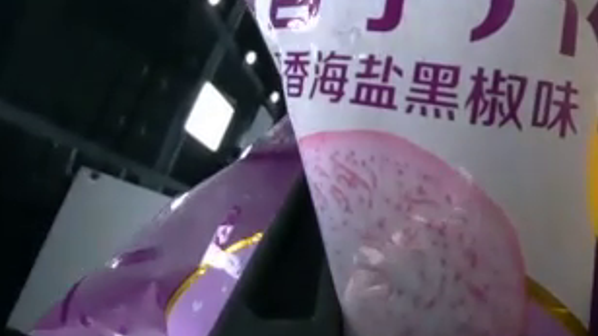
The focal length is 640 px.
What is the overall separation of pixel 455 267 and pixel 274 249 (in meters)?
0.027

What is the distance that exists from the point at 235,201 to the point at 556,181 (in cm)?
6.9

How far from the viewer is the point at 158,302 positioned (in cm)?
12.5

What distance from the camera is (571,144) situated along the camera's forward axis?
7.3 centimetres

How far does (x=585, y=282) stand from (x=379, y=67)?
0.037 metres

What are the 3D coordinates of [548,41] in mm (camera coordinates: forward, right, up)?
(71, 30, 15)

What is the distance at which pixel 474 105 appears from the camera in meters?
0.073

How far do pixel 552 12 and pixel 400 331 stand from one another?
0.141 ft

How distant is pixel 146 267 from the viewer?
0.131 m

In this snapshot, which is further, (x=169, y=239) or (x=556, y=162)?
(x=169, y=239)

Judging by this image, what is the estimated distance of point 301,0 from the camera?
8.5 cm

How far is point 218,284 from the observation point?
4.56 inches

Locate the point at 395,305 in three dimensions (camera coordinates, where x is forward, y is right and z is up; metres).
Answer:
(0.077, 0.012, -0.017)

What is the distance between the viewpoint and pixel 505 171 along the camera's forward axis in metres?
0.073

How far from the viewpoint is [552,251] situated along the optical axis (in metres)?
0.074

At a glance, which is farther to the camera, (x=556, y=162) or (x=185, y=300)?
(x=185, y=300)

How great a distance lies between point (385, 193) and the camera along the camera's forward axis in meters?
0.077

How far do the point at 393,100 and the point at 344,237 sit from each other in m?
0.018

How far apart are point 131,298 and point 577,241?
0.289ft

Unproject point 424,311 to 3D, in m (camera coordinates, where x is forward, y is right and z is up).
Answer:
(0.076, 0.015, -0.017)
